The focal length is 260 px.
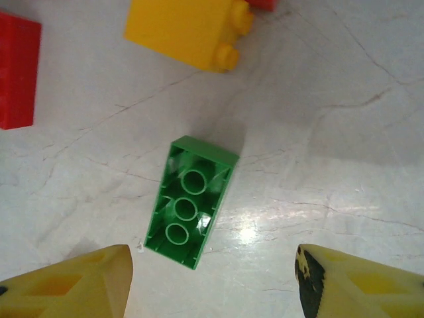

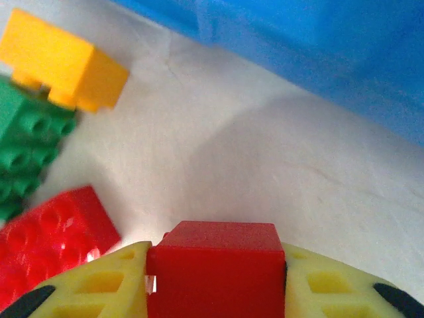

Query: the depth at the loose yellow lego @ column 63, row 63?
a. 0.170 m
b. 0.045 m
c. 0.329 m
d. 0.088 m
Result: d. 0.088 m
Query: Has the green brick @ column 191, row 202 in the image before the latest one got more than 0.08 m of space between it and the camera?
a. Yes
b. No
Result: a. Yes
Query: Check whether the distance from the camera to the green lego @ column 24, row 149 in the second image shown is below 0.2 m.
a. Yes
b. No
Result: a. Yes
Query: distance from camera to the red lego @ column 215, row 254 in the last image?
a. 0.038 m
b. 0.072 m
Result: b. 0.072 m
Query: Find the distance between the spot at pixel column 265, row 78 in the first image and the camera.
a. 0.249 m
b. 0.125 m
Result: b. 0.125 m
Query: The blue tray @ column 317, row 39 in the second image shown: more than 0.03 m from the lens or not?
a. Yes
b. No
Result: a. Yes
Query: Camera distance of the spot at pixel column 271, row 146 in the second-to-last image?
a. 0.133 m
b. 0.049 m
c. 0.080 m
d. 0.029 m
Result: a. 0.133 m
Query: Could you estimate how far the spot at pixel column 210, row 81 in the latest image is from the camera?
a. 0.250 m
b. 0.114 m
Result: b. 0.114 m
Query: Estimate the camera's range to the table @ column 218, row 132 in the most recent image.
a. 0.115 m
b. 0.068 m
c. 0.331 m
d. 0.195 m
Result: a. 0.115 m
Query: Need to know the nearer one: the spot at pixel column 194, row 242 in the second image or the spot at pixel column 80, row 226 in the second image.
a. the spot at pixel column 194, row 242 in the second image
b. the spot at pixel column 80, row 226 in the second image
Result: a. the spot at pixel column 194, row 242 in the second image
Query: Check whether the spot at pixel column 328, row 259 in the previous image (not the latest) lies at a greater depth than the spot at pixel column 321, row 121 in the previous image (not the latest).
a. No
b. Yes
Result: a. No
